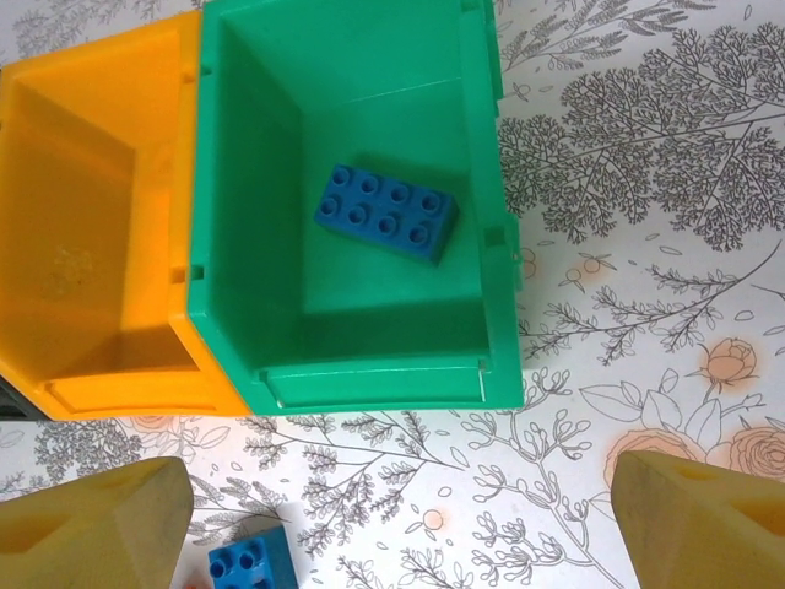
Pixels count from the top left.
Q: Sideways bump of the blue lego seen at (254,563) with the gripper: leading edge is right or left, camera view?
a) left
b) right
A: a) left
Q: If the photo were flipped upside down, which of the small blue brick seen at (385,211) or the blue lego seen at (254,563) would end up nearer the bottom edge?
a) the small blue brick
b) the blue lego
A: a) the small blue brick
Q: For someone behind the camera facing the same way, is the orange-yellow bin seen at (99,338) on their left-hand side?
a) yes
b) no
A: a) yes
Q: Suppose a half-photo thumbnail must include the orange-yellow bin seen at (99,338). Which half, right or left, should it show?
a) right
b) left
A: b) left
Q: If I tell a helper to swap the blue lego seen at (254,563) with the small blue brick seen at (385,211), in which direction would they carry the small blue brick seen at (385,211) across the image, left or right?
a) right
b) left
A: b) left
